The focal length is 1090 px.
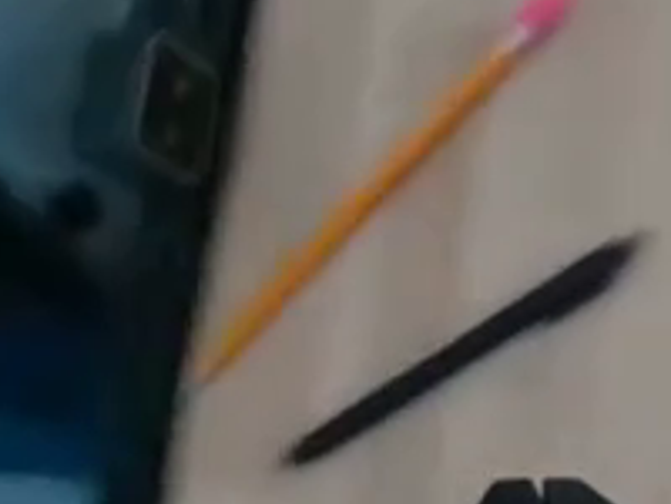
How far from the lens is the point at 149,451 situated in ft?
1.326

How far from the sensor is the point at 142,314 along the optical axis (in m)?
0.419

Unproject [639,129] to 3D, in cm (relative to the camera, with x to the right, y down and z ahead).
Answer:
(10.7, -4.3, 37.5)

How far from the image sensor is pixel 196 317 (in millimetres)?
415

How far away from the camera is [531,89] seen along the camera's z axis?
39.2cm

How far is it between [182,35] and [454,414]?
165 mm

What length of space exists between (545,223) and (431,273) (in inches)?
1.74

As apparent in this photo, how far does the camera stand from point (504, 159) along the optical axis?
389 mm

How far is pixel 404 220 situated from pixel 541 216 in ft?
0.165

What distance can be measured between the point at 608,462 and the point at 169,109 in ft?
0.637

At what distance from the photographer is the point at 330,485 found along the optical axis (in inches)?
15.00

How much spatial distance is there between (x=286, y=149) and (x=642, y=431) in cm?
16.9

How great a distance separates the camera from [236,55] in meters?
0.436

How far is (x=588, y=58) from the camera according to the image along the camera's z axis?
1.272 ft

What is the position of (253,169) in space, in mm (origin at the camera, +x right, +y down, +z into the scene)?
(-30, -30, 422)

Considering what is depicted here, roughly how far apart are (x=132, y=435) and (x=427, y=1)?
19.5 cm

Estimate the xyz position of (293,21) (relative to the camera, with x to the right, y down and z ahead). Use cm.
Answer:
(-1.5, -8.8, 43.2)

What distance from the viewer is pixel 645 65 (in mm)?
380
